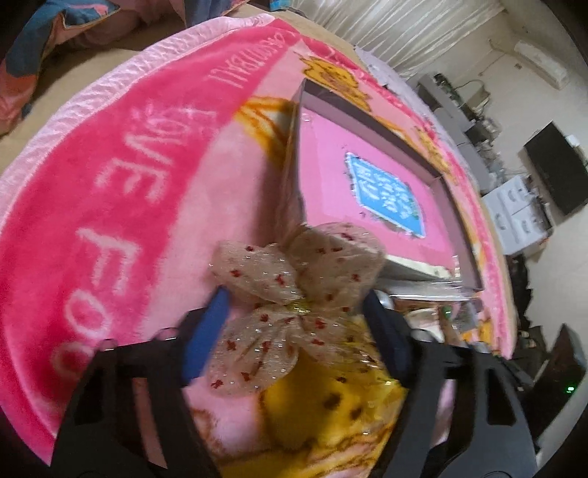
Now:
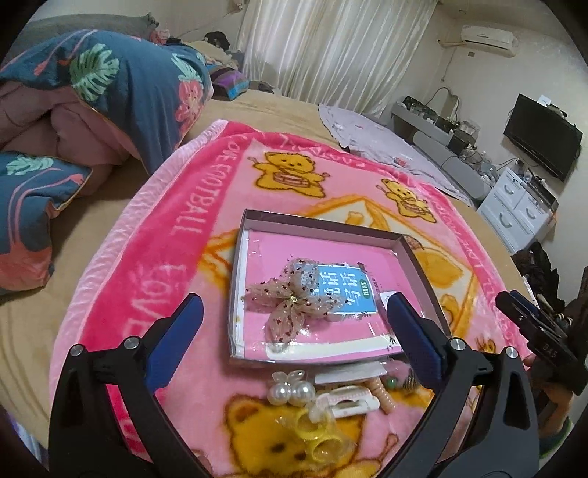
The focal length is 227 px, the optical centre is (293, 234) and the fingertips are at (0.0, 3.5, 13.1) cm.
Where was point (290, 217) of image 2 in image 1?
[350, 106]
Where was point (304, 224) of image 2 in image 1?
[361, 120]
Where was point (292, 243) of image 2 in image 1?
[344, 135]
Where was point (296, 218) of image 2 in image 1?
[355, 109]
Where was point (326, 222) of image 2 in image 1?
[382, 128]
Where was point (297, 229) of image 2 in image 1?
[351, 123]
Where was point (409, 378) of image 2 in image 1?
[461, 314]
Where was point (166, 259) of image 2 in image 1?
[190, 102]
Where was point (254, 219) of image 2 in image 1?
[310, 93]
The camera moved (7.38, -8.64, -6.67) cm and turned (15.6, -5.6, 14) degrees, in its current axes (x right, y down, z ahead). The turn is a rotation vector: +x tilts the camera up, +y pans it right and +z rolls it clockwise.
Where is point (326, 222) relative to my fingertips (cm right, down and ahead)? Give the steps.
Match in image 1: (382, 128)
Lens distortion: too large to triangulate
Depth ≈ 37.7 cm
Right of the camera = (x − centre x) × depth / focal length = (326 − 293) × 37.7 / 227 = 5.5 cm
Down from the camera = (y − centre y) × depth / focal length = (222 − 234) × 37.7 / 227 = -2.0 cm
From the fingertips = (right, down, depth) − fingertips = (5.5, -2.0, 37.7) − (0.0, 3.5, 13.1) = (5.5, -5.5, 24.6) cm
Between the fingers? no
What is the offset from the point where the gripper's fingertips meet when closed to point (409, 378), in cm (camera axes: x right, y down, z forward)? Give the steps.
Match in image 1: (461, 314)
Lens distortion: too large to triangulate
Depth ≈ 20.6 cm
Right of the camera ≈ 14.0 cm
Down from the camera ≈ 17.4 cm
From the fingertips = (right, down, depth) − fingertips = (14.0, 17.4, 20.6) − (0.0, 3.5, 13.1) = (14.0, 13.9, 7.5) cm
Between the fingers? no
